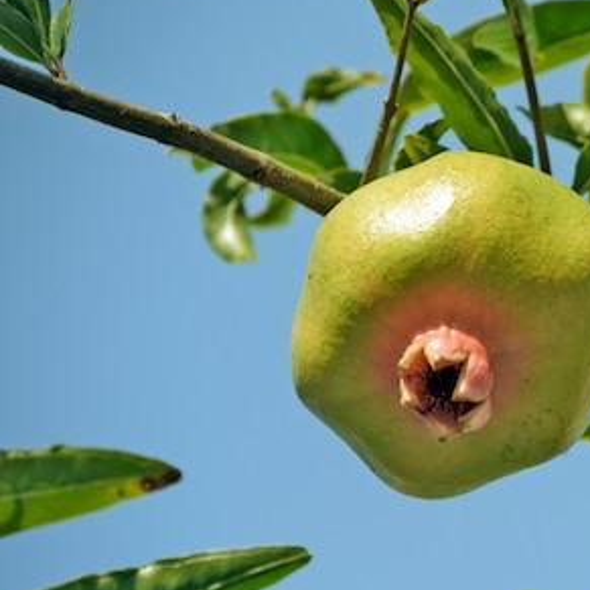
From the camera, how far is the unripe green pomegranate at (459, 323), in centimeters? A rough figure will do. 53 cm.
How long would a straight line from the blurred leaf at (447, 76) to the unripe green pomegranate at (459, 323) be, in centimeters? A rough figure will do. 9 cm.
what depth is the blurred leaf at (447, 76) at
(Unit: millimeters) 599 mm.
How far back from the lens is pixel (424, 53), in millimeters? 600 mm.
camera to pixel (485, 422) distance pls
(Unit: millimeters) 540 mm.
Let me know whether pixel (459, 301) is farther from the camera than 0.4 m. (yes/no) Yes.
